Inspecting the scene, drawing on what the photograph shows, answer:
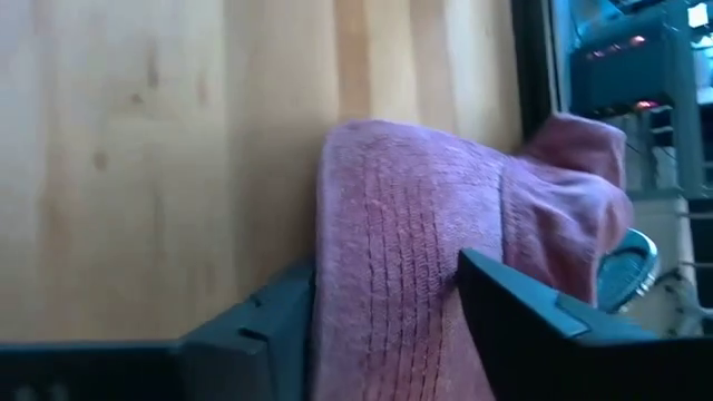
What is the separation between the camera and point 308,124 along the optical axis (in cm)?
13.5

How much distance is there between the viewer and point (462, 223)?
0.377 feet

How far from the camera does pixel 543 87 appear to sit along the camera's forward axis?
0.721ft

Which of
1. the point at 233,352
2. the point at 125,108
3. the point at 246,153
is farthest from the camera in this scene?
the point at 246,153

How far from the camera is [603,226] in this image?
5.25 inches

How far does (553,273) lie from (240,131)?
118 mm

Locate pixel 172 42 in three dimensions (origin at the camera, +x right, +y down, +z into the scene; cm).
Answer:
(-5.7, -4.8, 10.7)

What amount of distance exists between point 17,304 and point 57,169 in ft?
0.107

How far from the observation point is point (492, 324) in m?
0.083

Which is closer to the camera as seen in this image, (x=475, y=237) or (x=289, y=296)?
(x=289, y=296)

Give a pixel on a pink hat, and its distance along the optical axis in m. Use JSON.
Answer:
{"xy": [402, 333], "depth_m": 0.098}

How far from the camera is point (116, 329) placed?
0.310 feet

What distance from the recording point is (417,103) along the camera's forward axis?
173 mm

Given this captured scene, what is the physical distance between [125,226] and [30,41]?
0.162 ft

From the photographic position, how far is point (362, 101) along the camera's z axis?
0.152m

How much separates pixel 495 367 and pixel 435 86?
139 mm

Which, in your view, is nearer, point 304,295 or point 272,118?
point 304,295

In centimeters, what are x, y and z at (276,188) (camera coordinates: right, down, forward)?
(-3.0, -0.5, 12.6)
